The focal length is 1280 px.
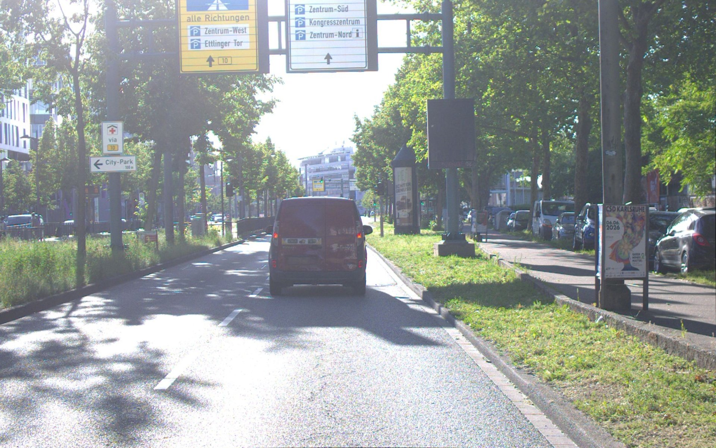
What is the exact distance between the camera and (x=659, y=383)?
990 centimetres

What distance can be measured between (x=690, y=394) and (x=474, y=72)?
3304 cm

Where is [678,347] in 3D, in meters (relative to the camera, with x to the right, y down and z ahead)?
(2.82, 1.11, 11.15)

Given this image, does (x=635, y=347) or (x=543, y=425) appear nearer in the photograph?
(x=543, y=425)

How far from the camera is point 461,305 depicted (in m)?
18.6

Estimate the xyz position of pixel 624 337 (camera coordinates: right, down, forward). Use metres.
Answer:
(2.71, 1.19, 12.93)

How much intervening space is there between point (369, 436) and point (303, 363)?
4.23 metres

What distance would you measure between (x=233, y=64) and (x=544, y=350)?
2386 cm

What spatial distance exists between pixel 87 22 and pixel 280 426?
79.7 feet

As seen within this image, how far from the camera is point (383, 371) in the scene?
40.1ft

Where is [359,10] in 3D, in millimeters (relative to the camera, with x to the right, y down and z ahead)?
(106, -5719, 35177)

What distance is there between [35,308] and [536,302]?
7.33 m

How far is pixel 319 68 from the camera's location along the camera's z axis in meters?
35.2

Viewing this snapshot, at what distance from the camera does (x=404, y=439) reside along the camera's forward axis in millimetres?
8653

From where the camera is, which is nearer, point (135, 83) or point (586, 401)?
point (586, 401)

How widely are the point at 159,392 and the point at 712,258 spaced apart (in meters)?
16.5

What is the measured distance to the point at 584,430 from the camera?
8450 mm

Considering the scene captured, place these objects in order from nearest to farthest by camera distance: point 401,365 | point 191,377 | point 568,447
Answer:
point 568,447 < point 191,377 < point 401,365

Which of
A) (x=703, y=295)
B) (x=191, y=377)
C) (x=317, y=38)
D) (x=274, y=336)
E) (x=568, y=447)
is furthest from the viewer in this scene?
(x=317, y=38)

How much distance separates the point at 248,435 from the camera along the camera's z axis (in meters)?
8.80

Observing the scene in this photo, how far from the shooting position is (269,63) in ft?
115

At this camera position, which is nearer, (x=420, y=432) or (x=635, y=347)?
(x=420, y=432)

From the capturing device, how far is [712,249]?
25.1m
